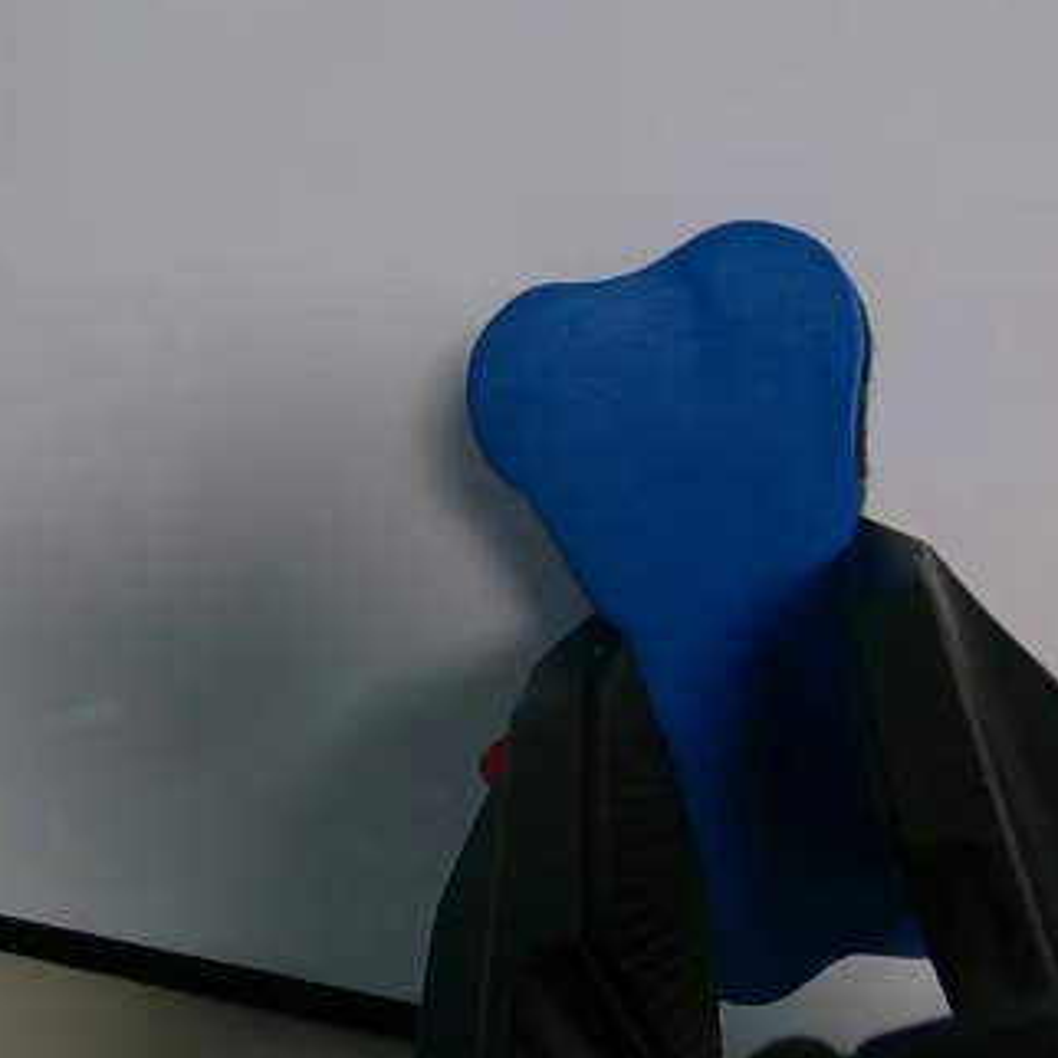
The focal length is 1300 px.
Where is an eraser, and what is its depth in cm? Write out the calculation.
Pixel: (678, 425)
Edge pixels: (635, 271), (865, 949)
Span in pixels = sqrt((865 - 635)^2 + (949 - 271)^2) = 716 px
Actual span: about 7.4 cm
Distance = focal length * actual span / span in pixels = 1300 * 7.4 / 716 = 13.4 cm
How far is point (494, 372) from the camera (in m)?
0.126
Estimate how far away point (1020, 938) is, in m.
0.079
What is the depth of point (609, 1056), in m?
0.088
